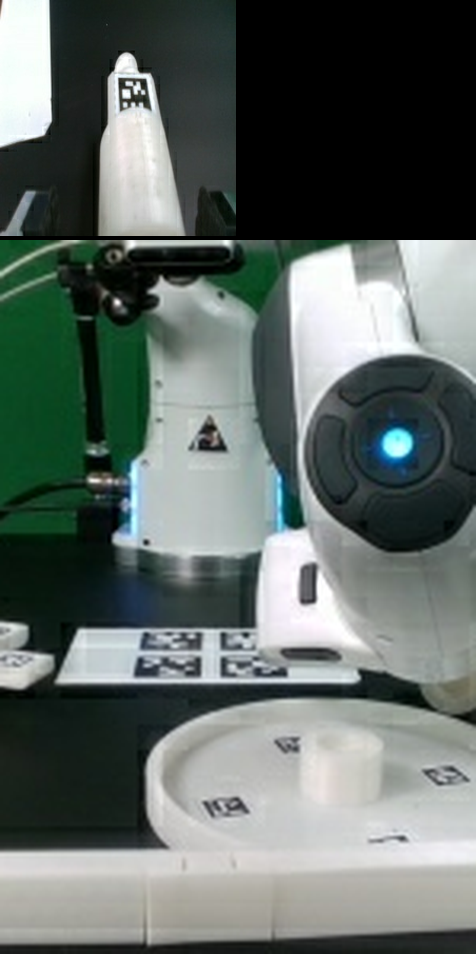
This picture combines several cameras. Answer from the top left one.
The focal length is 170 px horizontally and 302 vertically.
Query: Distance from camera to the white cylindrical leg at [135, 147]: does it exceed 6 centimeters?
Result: Yes
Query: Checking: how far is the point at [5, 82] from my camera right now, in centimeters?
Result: 14.4 centimeters
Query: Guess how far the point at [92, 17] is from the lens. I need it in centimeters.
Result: 18.3 centimeters
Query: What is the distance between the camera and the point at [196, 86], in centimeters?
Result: 15.9 centimeters
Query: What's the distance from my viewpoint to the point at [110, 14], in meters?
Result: 0.187 meters
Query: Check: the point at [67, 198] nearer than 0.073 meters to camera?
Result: No
